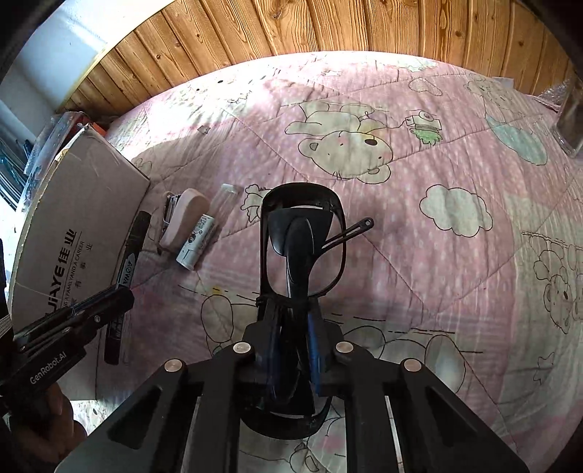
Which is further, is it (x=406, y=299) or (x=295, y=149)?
(x=295, y=149)

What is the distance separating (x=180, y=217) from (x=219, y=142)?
0.11m

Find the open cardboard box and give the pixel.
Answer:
(73, 233)

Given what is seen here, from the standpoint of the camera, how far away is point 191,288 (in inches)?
6.53

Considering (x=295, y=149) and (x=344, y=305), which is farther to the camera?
(x=295, y=149)

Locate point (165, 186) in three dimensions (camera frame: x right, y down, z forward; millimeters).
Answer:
(-141, -67, 219)

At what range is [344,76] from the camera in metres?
0.23

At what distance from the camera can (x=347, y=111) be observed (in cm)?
19.7

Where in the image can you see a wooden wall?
(328, 28)

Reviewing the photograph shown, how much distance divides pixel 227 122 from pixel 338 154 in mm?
147

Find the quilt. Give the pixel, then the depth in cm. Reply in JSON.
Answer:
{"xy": [437, 254], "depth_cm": 13.0}

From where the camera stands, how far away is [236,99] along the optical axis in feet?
0.83

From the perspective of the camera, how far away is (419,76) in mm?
201

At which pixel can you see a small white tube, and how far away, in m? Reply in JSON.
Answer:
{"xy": [194, 241], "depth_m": 0.171}

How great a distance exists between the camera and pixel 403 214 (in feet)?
0.48

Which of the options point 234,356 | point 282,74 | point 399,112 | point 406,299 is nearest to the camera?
point 234,356

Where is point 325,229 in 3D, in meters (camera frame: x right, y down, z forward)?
(0.019, -0.009, 0.121)

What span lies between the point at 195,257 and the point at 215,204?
0.166ft

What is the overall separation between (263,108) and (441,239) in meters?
0.23

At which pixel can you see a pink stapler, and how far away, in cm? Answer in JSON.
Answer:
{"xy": [183, 218], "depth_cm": 17.0}

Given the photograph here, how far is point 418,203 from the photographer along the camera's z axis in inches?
5.76

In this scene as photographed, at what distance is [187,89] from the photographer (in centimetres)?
33.7
